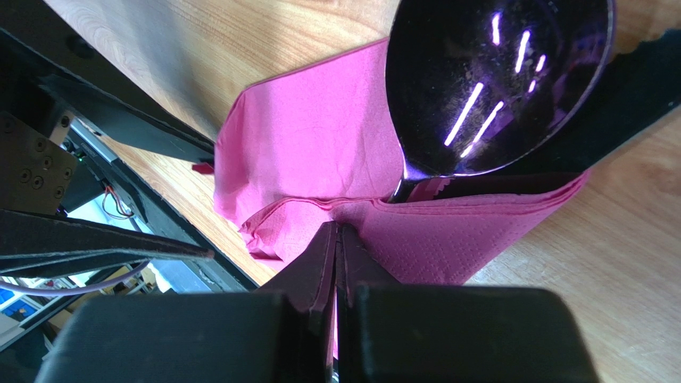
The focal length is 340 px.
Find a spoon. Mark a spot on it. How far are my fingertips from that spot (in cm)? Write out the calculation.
Where the fingertips would meet: pixel (334, 229), depth ≈ 14.9 cm
Spoon: pixel (495, 64), depth ≈ 6.9 cm
Ahead = object depth − fingertip depth = 6.9 − 14.9 = -8.0 cm
Right of the fingertips ≈ 3.3 cm
Down from the fingertips ≈ -4.3 cm
Straight-line distance = √(ahead² + right² + down²) = √((-8.0)² + 3.3² + (-4.3)²) = 9.7 cm
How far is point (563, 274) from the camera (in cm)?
9.3
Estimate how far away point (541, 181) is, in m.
0.077
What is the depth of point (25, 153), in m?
0.145
